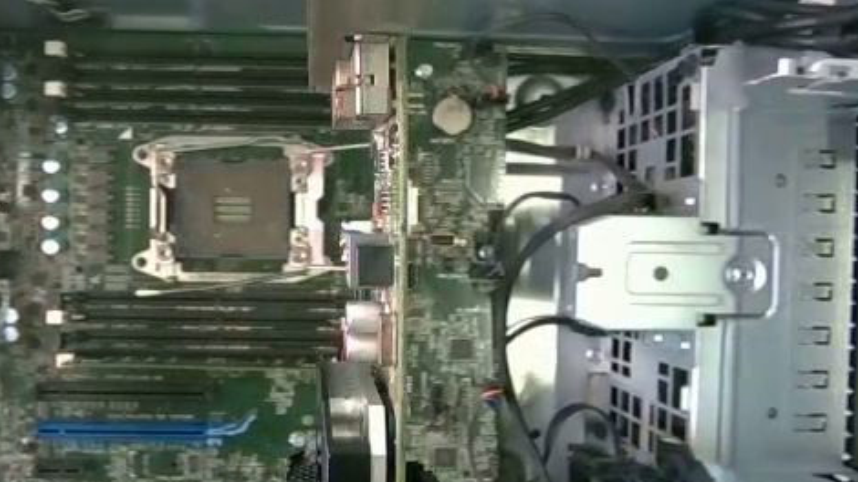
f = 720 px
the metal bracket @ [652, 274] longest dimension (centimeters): 8.7
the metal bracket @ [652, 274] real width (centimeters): 4.7
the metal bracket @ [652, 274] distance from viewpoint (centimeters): 30.2
